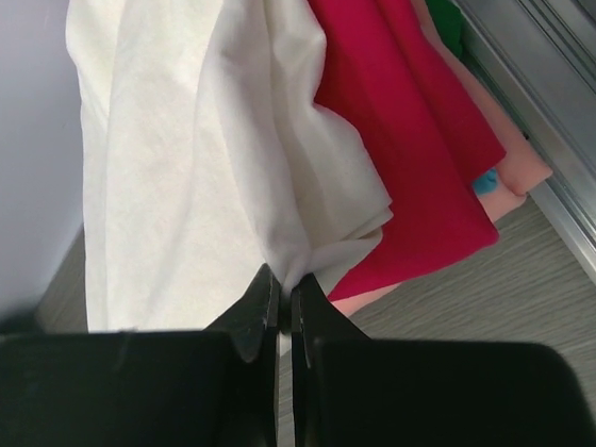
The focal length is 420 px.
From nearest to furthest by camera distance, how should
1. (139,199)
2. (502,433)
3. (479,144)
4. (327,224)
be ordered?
(502,433)
(327,224)
(479,144)
(139,199)

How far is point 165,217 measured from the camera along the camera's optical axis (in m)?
0.196

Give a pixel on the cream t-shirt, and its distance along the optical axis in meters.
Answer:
[185, 163], 0.190 meters

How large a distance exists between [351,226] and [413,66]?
2.90 inches

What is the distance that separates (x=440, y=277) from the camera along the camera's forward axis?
250mm

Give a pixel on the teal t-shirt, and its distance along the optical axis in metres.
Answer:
[485, 181], 0.189 metres

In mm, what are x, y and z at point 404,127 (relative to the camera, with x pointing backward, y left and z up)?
(-166, -42, 38)

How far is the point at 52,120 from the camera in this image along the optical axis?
36.8cm

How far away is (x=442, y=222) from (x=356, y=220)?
1.65 inches

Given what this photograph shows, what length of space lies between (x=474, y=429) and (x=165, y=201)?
0.184m

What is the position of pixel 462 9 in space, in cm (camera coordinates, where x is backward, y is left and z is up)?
(-21.5, -8.5, 11.1)

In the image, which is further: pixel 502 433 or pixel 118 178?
pixel 118 178

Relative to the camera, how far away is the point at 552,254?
21.2 centimetres

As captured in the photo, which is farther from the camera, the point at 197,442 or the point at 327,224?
the point at 327,224

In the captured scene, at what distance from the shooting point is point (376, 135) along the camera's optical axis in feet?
0.552

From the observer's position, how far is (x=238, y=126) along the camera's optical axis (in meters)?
0.142

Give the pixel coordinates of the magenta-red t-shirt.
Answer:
(398, 131)

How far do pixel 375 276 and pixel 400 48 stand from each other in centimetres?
9.4

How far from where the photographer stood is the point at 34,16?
276 mm

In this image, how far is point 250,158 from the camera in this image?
138 millimetres
